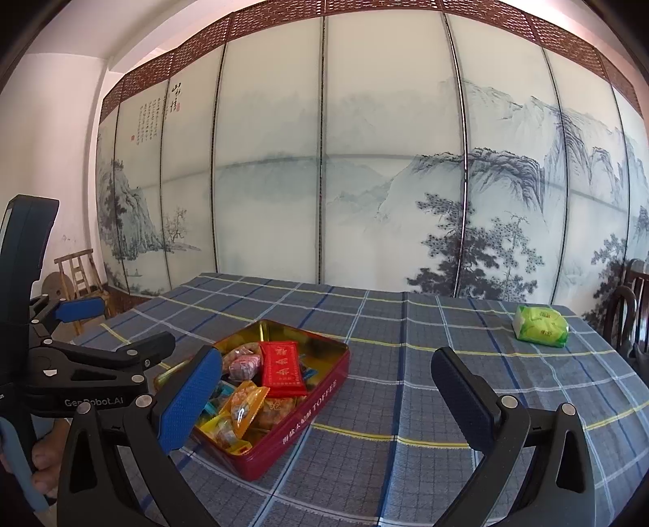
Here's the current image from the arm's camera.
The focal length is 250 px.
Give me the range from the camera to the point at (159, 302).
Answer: 59.6cm
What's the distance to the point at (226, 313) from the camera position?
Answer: 55.8cm
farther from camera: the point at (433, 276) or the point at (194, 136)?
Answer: the point at (194, 136)
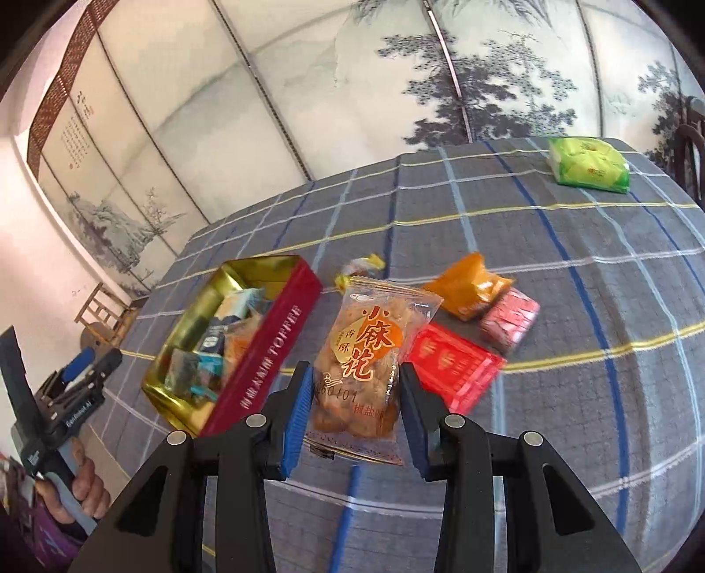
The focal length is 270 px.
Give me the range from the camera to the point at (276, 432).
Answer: 7.3cm
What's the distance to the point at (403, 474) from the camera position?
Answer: 16.3cm
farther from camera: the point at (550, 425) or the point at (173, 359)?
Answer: the point at (173, 359)
